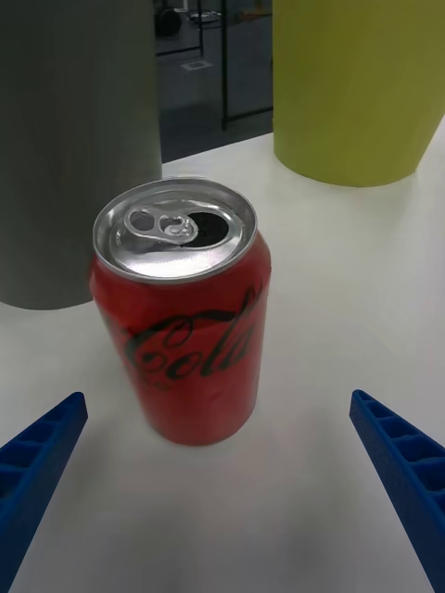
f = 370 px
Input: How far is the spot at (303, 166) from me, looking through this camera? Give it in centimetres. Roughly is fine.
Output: 37
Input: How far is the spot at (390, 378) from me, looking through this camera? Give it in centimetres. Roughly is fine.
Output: 22
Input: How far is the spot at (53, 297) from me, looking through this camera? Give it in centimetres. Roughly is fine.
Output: 25
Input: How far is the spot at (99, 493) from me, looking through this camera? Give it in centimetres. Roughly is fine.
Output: 18
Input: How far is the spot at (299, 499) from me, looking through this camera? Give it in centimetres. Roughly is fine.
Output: 17
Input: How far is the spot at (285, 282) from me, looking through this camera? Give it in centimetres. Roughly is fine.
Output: 27
